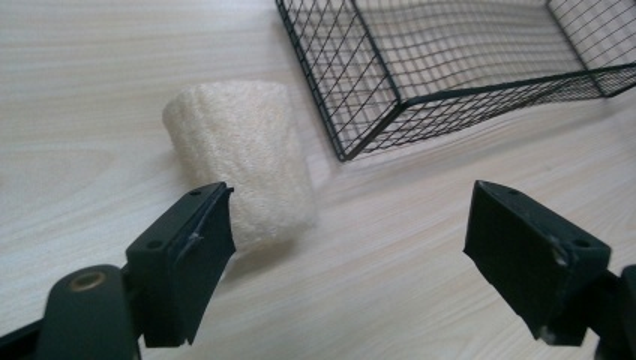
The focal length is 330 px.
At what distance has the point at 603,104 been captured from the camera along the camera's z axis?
0.373 metres

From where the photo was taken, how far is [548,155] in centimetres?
31.0

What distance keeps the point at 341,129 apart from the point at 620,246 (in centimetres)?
28.8

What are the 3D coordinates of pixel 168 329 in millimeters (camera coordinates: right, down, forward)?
(-31, 31, 67)

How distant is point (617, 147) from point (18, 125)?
51.9 centimetres

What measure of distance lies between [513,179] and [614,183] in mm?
137

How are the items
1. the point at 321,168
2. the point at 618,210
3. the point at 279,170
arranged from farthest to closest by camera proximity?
1. the point at 618,210
2. the point at 321,168
3. the point at 279,170

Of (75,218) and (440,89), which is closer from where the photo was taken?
(75,218)

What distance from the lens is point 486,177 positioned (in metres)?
0.274

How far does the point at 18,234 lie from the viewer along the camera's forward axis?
0.158m

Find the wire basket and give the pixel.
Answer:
(419, 68)

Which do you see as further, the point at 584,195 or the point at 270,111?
the point at 584,195

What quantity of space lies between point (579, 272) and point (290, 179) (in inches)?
4.27

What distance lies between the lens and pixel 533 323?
72 millimetres

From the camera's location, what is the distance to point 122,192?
0.179 m

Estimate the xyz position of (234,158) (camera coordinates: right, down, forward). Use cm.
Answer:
(-3.6, -1.0, 14.2)

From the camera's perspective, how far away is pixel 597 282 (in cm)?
6.5

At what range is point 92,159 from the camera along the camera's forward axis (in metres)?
0.180
